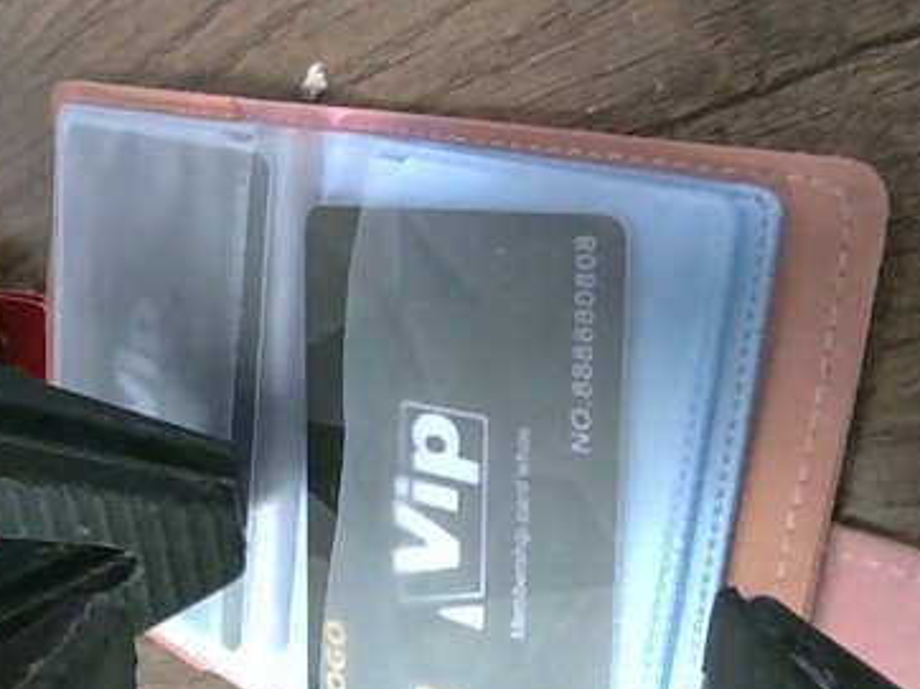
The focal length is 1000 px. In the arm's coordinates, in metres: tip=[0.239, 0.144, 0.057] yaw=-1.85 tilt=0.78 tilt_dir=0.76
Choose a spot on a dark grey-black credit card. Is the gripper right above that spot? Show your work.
Dark grey-black credit card: pixel (463, 329)
Spot straight below the gripper: (610, 559)
Offset right in the image ≈ -0.021 m
Offset up in the image ≈ 0.027 m
Image right, in the arm's axes = (cos(yaw), sin(yaw)) = (cos(-1.85), sin(-1.85)) = (-0.276, -0.961)
Image up, in the arm's axes = (-sin(yaw), cos(yaw)) = (0.961, -0.276)
Move = offset right × image right + offset up × image up = -0.021 × (-0.276, -0.961) + 0.027 × (0.961, -0.276) = (0.032, 0.013) m
Target = tip + move = (0.239, 0.144) + (0.032, 0.013) = (0.271, 0.157) m
Length of the move = √(0.032² + 0.013²) = 0.035 m
Lined up (within 0.02 m)? 0.035 ≥ 0.02, so no
